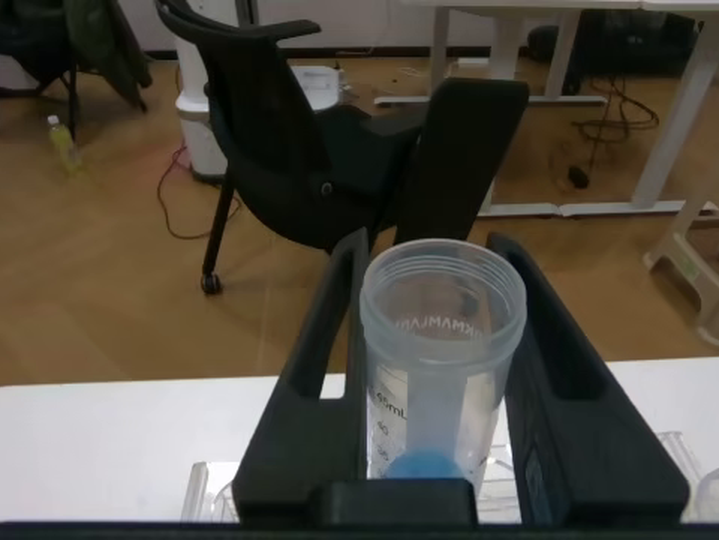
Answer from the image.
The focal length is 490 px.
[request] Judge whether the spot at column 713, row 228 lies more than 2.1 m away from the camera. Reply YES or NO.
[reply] NO.
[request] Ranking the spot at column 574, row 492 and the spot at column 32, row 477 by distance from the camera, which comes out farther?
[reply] The spot at column 32, row 477.
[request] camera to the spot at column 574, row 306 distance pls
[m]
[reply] 1.34 m.
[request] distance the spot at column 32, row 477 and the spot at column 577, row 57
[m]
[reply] 2.81 m.
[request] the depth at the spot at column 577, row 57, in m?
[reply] 2.44 m.
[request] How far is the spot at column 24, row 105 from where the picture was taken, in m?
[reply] 2.35 m.
